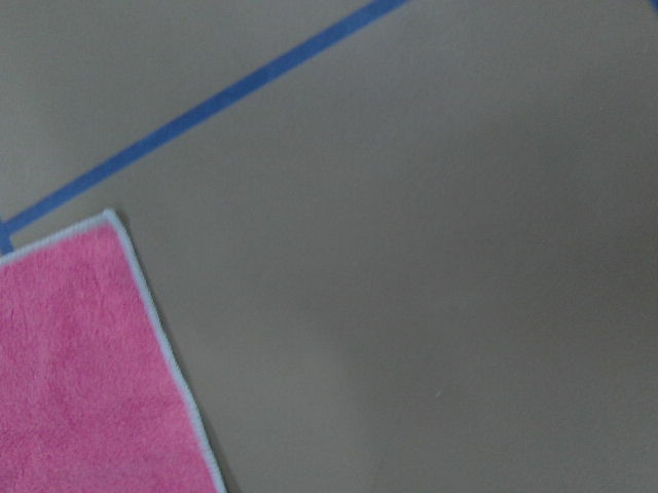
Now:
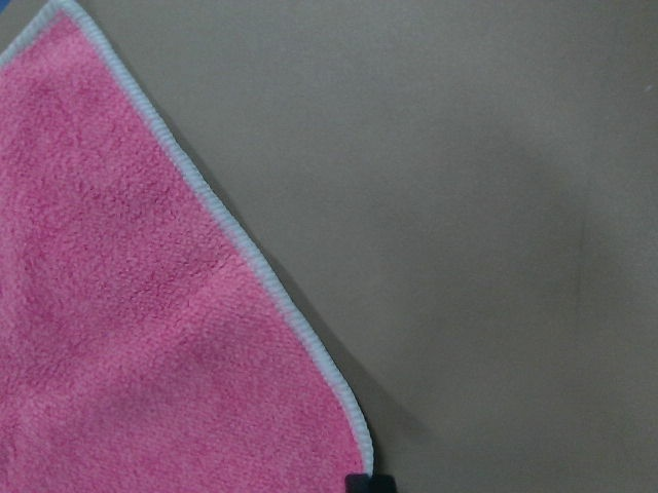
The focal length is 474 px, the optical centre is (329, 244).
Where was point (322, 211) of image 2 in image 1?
[236, 397]
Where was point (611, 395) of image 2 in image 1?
out of view
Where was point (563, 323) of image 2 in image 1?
out of view
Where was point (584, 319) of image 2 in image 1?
out of view
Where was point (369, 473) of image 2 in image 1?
out of view
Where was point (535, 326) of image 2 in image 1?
out of view
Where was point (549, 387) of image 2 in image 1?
out of view
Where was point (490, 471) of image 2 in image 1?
out of view
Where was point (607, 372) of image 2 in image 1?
out of view
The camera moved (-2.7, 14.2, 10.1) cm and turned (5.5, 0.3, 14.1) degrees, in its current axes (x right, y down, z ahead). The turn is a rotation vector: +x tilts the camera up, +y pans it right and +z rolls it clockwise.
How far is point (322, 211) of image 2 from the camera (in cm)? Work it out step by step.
Match in image 1: (236, 397)
Lens distortion: small
Without the rotation = (236, 397) rotated by (-5.5, -0.3, -14.1) degrees = (277, 468)
Parallax in y = 468 - 211 = 257 px
Pixels from centre = 468 - 244 = 224 px
Depth = (focal length * move down - pixels from centre * move ahead) / parallax = (474 * 14.2 - 224 * 10.1) / 257 = (6730.8 - 2262.4) / 257 = 4468.4 / 257 = 17.4 cm
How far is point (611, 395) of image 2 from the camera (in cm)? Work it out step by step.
Match in image 1: out of view, so can't triangulate
Depth ~ 15.6 cm
